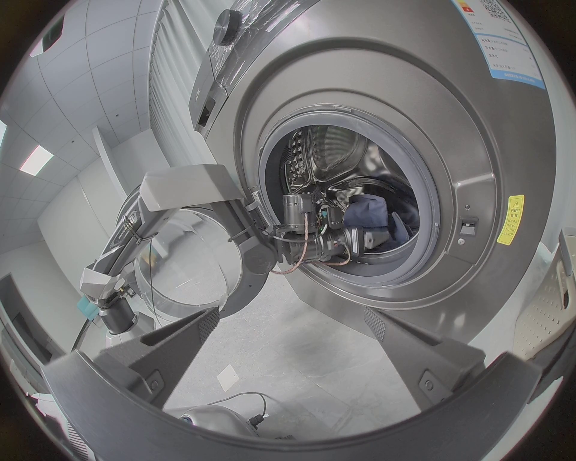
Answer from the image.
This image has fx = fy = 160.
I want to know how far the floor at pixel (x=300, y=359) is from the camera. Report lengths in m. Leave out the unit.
0.457

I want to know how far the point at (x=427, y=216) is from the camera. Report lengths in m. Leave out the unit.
0.134

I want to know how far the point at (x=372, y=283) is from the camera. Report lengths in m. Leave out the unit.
0.265

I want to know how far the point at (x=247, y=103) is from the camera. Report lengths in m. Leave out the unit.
0.202

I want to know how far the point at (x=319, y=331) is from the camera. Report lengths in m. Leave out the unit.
0.526

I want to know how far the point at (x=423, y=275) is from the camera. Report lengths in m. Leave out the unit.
0.176

